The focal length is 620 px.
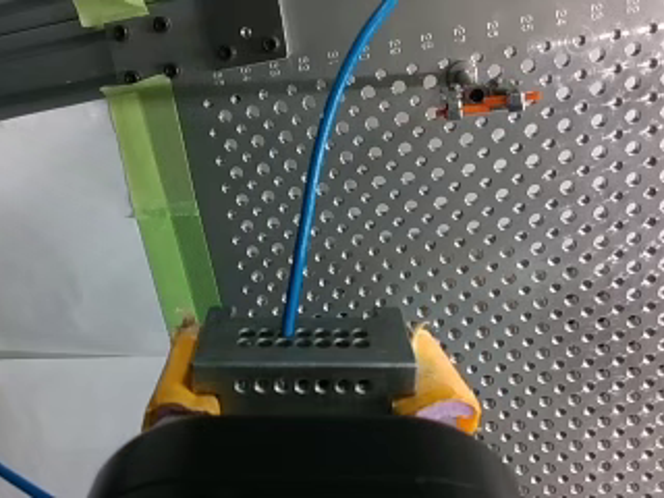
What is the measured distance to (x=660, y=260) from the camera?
1.418 ft

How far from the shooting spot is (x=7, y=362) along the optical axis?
0.534 meters

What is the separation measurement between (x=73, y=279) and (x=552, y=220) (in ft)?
1.195

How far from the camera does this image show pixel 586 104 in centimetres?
40.7

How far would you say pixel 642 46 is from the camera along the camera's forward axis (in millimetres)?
393

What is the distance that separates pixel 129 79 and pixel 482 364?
328mm

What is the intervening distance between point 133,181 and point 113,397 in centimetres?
19.6

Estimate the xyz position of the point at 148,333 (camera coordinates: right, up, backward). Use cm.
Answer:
(-15.0, -6.8, -49.9)

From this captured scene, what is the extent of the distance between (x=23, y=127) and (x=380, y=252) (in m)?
0.281

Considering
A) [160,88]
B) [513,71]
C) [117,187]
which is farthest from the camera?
[117,187]

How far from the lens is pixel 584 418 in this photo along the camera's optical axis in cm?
47.5

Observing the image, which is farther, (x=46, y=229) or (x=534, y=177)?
(x=46, y=229)

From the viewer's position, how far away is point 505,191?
433mm

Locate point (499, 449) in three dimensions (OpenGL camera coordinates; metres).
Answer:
(0.130, -0.156, -0.493)

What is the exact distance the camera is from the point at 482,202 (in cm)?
43.2

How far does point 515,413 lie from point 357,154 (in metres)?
0.231

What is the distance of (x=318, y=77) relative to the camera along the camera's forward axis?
41.9 centimetres

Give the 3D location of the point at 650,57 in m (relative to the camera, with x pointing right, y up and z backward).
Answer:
(0.191, 0.115, -0.394)

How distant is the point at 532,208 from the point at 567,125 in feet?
0.186

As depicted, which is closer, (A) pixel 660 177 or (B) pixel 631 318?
(A) pixel 660 177

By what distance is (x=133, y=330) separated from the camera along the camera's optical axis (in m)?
0.500

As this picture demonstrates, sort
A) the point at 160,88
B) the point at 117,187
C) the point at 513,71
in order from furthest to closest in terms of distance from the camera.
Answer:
the point at 117,187, the point at 160,88, the point at 513,71

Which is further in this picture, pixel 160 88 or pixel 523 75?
pixel 160 88
